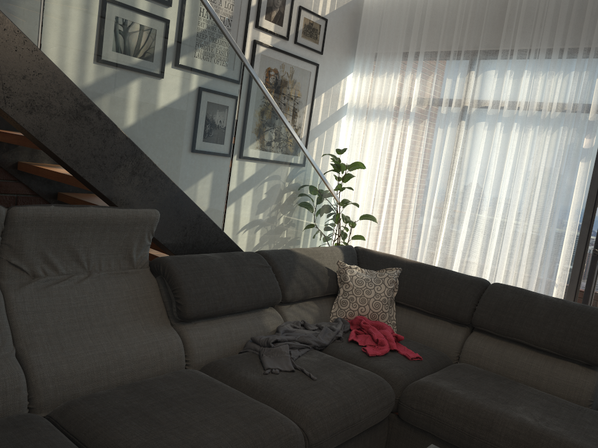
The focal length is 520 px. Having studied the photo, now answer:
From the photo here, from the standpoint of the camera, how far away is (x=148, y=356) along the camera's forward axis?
206cm

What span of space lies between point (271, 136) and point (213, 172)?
473 millimetres

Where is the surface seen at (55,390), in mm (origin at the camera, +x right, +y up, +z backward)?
(-831, -569, -1768)

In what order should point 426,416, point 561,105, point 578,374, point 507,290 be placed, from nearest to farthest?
point 426,416
point 578,374
point 507,290
point 561,105

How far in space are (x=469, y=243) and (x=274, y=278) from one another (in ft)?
8.09

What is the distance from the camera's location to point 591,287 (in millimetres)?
4307

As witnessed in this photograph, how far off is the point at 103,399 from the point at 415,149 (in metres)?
3.82

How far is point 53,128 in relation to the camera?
203 centimetres

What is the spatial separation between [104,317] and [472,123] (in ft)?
11.9

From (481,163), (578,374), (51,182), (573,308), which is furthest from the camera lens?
(481,163)

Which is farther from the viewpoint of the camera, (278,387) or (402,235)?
(402,235)

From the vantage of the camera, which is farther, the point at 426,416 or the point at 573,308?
the point at 573,308

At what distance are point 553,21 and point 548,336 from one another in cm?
280

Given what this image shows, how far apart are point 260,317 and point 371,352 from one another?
576 mm

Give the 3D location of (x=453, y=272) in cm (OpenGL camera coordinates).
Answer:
(92, -29, -308)

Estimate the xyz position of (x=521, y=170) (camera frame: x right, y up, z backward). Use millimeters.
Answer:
(1833, 440, -4262)

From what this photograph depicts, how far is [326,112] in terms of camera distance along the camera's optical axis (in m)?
5.21

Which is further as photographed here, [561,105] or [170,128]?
[561,105]

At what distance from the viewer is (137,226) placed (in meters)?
2.24

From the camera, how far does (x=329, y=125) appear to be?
528 cm

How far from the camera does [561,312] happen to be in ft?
8.62

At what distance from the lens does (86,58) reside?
2124 mm

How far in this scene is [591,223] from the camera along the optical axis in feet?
13.6
